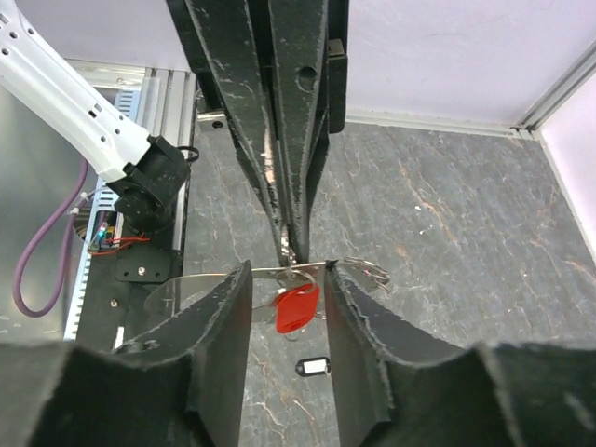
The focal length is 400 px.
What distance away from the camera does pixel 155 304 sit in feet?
1.706

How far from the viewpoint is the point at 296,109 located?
16.0cm

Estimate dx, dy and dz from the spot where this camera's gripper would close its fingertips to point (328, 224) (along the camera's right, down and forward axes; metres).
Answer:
(0.051, -0.015, 0.487)

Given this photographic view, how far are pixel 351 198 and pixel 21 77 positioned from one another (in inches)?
18.49

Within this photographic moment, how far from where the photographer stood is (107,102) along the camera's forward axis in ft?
1.398

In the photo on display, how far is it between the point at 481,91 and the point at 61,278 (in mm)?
817

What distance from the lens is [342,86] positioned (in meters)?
0.197

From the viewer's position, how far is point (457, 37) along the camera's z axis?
703 mm

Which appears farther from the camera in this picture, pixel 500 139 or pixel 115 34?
pixel 500 139

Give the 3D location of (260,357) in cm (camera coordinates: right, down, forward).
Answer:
(-4.9, 17.2, 51.7)

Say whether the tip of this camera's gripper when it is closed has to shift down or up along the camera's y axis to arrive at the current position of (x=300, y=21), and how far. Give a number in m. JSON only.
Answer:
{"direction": "up", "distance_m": 0.090}

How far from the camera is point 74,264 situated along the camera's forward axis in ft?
1.726

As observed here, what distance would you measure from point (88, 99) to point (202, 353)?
41.9cm

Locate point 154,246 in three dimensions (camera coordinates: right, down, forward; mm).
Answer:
(-198, 31, 550)

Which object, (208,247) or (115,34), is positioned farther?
(115,34)

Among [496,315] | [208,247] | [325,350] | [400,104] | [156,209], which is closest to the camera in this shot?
[156,209]

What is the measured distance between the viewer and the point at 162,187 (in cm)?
46.3

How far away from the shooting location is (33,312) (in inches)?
19.05

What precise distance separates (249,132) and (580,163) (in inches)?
33.01

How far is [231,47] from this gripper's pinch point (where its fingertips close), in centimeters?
8.6

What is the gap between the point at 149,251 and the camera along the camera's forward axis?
0.544 m

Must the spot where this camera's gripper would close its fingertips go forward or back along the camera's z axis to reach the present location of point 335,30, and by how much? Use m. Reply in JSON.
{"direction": "forward", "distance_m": 0.032}

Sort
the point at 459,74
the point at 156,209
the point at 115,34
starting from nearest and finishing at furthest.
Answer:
the point at 156,209 < the point at 115,34 < the point at 459,74

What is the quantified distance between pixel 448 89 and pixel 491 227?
0.297 meters

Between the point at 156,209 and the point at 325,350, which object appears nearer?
the point at 156,209

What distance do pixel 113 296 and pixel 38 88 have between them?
261 mm

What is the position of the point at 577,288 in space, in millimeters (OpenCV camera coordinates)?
(468, 108, 674)
